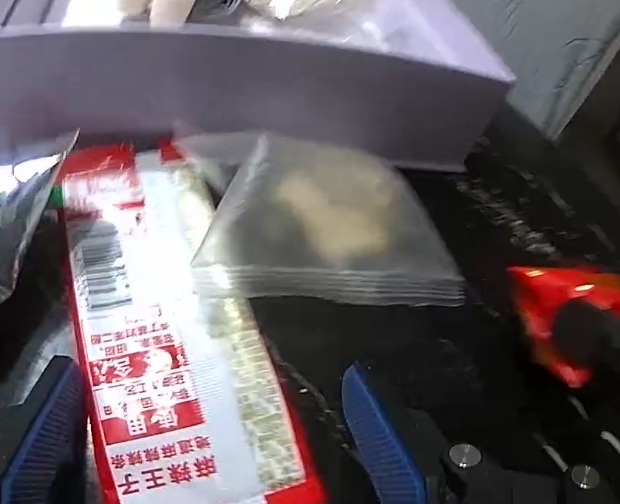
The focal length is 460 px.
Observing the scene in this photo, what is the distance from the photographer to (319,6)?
0.246 m

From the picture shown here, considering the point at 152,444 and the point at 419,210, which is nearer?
the point at 152,444

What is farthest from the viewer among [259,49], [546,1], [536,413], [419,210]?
[546,1]

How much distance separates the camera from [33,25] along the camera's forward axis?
0.180m

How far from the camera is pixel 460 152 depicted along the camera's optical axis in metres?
0.213

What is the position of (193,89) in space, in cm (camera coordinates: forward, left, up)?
(14.7, 3.9, 5.7)

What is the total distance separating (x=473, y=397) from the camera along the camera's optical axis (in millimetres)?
156

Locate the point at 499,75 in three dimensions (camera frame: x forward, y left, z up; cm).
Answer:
(18.5, -9.1, 7.8)

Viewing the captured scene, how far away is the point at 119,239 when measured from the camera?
13.5 centimetres

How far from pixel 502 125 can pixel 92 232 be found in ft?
0.833

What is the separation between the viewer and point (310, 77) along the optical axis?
0.513ft

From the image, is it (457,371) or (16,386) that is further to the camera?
(457,371)

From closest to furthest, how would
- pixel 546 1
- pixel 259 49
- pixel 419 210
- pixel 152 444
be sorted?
pixel 152 444, pixel 259 49, pixel 419 210, pixel 546 1

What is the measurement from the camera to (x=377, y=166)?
19.2cm

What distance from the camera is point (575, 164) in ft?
0.932

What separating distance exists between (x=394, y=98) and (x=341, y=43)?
3.6 centimetres

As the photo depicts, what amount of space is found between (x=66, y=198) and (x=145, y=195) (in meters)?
0.028

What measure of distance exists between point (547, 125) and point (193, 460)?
538 millimetres

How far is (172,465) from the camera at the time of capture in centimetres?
10.7

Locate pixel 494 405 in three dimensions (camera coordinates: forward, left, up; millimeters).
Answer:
(158, -73, -57)

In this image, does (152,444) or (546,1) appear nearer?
(152,444)

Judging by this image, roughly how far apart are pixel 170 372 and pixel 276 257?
5.3 centimetres

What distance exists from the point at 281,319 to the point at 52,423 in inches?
3.27
